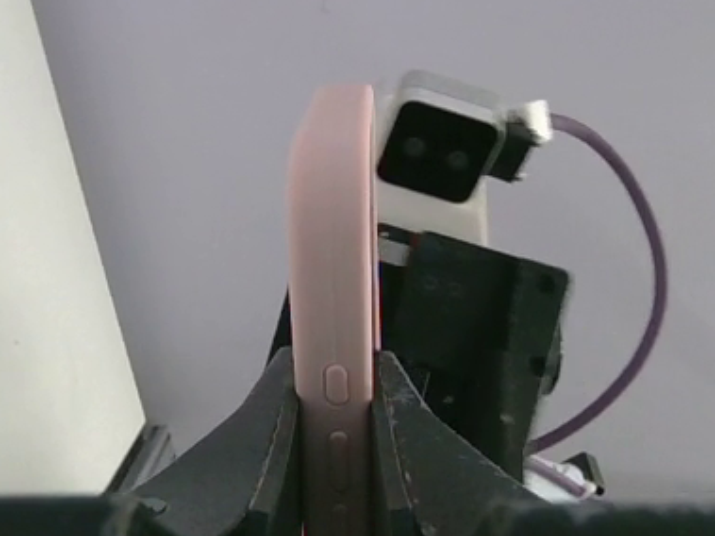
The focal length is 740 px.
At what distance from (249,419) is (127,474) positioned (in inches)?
29.61

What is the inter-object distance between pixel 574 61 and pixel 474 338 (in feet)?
1.96

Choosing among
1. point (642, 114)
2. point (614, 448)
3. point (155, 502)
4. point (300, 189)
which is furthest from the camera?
point (614, 448)

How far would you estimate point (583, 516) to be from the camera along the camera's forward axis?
34 millimetres

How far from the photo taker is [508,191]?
815mm

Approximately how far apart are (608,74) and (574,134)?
7.2 centimetres

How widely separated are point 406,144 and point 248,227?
60.1 centimetres

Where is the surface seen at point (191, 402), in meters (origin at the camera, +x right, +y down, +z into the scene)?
(-0.209, 0.170, 0.926)

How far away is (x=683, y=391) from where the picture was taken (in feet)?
2.91

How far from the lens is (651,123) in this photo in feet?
2.64

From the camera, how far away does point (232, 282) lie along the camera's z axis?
88.7cm

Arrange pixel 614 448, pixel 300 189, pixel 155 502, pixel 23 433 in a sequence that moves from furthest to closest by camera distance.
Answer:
1. pixel 614 448
2. pixel 23 433
3. pixel 300 189
4. pixel 155 502

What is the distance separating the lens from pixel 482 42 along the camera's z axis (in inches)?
31.38

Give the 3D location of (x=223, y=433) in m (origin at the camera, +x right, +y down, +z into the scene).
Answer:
(-0.018, 0.022, 0.098)

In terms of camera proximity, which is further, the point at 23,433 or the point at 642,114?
the point at 642,114

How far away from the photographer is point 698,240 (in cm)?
83.3

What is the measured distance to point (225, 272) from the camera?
2.898 ft

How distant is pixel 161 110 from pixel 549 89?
42.9cm

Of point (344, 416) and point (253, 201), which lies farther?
point (253, 201)

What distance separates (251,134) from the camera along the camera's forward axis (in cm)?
84.0

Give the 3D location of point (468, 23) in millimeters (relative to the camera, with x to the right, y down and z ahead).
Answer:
(118, -260, 794)

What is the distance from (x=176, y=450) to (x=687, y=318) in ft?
2.11
